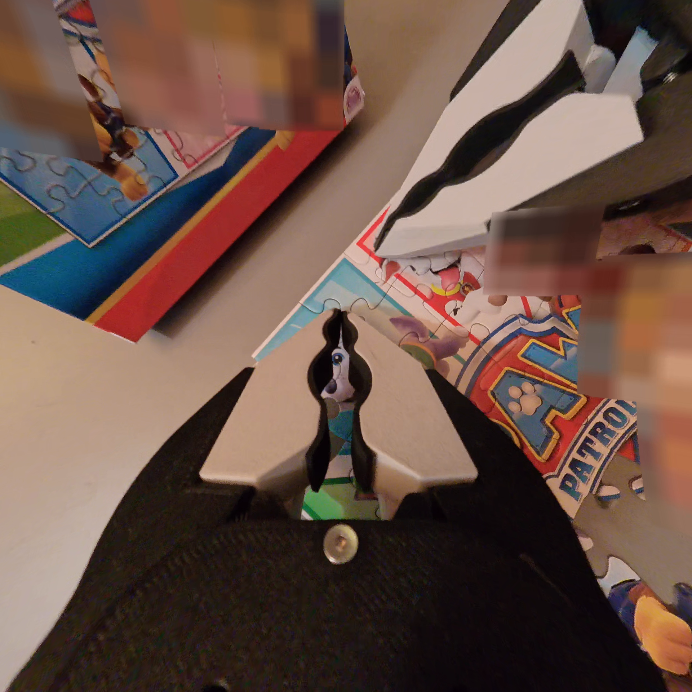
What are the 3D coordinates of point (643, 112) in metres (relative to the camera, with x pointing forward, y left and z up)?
(0.072, -0.074, 0.058)

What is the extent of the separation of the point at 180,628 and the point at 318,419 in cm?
4.5

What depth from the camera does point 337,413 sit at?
0.145 meters

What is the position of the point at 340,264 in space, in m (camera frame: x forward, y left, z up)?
(0.162, 0.003, 0.045)

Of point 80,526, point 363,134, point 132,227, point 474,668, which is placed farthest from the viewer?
point 363,134

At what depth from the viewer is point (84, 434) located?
0.496 ft

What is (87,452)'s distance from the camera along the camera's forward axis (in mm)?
149

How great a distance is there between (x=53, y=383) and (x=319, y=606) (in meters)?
0.194

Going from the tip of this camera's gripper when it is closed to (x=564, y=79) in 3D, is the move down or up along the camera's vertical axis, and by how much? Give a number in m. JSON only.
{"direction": "up", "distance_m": 0.069}

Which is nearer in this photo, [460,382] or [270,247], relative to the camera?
[460,382]

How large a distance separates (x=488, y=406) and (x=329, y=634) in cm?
12.5

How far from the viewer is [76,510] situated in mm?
144

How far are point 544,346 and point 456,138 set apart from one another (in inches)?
4.10

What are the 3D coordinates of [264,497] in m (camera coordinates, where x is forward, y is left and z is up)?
(0.060, 0.017, -0.031)

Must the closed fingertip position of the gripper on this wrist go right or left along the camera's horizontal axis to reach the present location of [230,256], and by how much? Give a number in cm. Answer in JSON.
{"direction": "left", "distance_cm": 6.7}

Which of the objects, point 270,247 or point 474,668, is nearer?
point 474,668

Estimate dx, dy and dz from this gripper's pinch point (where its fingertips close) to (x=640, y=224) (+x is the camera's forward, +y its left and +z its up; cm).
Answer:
(0.2, -15.7, 5.0)

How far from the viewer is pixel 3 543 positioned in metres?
0.143

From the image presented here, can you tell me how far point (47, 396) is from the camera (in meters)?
0.157

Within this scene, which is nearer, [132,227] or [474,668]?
[474,668]

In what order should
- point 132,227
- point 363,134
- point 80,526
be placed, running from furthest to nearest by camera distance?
1. point 363,134
2. point 80,526
3. point 132,227

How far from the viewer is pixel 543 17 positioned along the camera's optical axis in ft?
0.297

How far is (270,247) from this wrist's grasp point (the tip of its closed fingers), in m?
0.062

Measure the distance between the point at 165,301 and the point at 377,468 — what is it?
0.434 ft

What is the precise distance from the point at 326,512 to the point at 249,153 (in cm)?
17.1

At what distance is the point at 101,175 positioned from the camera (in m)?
0.104

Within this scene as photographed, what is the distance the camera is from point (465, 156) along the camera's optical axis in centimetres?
11.7
